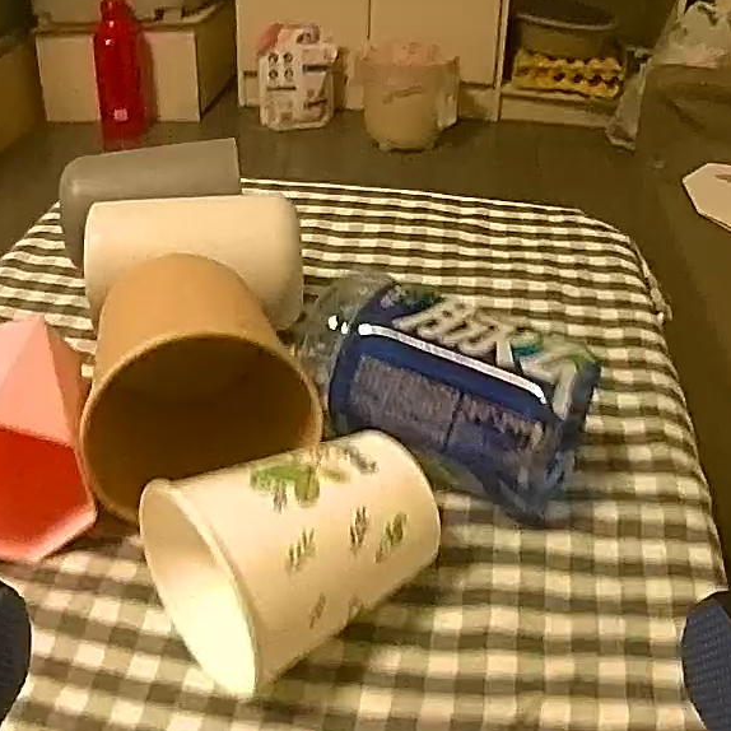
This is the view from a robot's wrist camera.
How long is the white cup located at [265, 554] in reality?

9.7 cm.

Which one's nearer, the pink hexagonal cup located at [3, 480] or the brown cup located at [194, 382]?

The pink hexagonal cup.

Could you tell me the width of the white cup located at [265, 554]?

5.8 cm.

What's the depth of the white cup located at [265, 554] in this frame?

21.0 cm.

